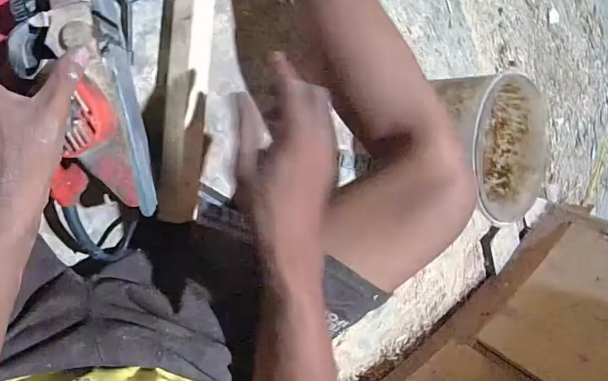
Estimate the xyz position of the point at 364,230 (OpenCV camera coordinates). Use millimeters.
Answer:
(59, 37, 416)

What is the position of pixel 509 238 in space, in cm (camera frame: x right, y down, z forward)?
(45.0, 9.1, 85.8)

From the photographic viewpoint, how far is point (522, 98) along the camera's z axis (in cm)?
59.0

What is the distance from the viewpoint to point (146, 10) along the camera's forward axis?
0.45m

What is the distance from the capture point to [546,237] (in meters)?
0.87

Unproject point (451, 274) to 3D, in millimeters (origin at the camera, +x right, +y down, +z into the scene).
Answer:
(294, 154, 806)

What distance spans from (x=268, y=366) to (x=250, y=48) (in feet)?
1.22

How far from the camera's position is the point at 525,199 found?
0.61 meters

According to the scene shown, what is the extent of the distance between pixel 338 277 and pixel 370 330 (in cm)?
35.3

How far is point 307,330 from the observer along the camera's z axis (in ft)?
1.18

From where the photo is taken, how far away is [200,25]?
0.45m

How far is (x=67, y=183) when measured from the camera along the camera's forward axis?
376 mm

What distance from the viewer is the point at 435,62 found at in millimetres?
687

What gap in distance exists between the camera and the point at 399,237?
425 millimetres
